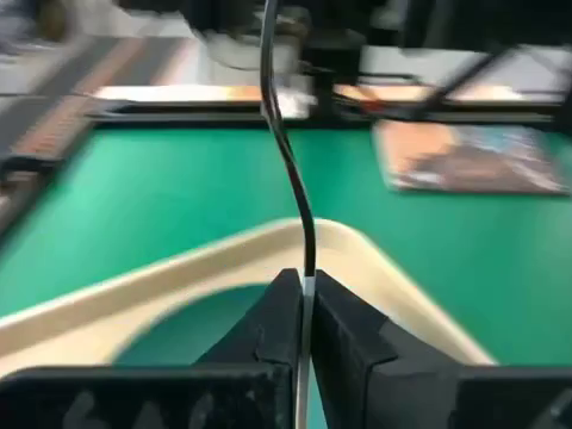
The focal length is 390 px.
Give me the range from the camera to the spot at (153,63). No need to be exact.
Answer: 124 inches
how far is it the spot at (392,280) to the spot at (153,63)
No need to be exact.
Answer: 131 inches
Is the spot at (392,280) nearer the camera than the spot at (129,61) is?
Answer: yes
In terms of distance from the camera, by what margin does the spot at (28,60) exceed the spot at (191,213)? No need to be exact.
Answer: 110 inches
